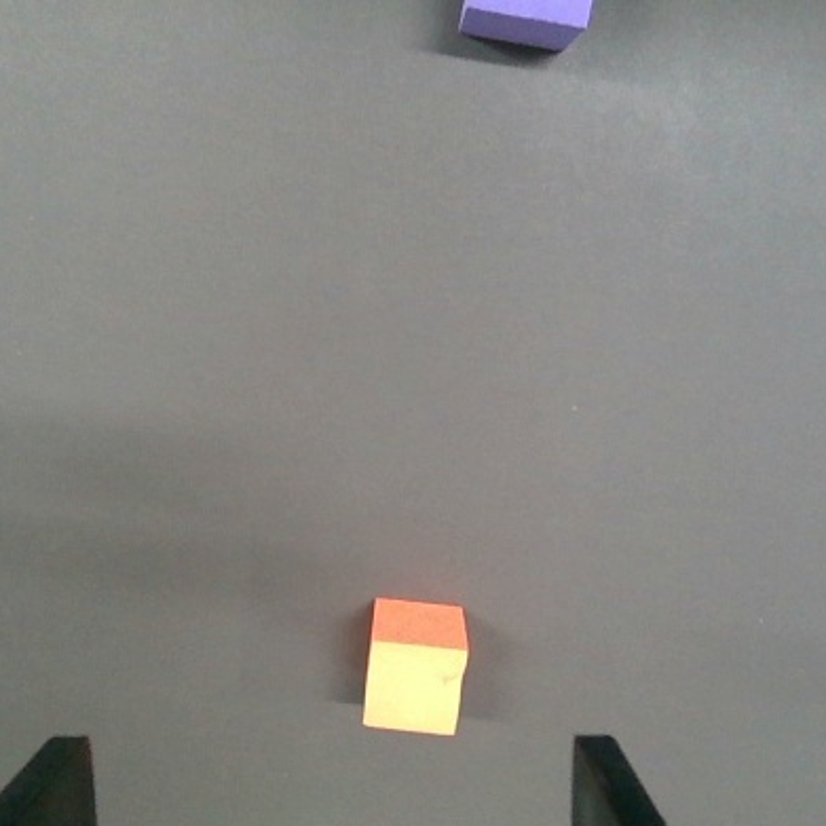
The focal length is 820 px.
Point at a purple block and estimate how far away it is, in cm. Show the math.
Pixel: (533, 3)
Edges: (461, 9), (590, 9)
Size in pixels = 590 - 461 = 129 px
True size ≈ 6.4 cm
Distance from the camera = focal length · true size / size in pixels = 820 · 6.4 / 129 = 40.7 cm
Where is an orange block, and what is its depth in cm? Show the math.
Pixel: (417, 668)
Edges: (410, 731), (422, 602)
Size in pixels = √((422 - 410)² + (731 - 602)²) = 130 px
True size ≈ 8.4 cm
Distance from the camera = focal length · true size / size in pixels = 820 · 8.4 / 130 = 53.0 cm
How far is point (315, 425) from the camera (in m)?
0.53
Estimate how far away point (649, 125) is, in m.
0.47
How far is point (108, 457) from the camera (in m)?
0.54
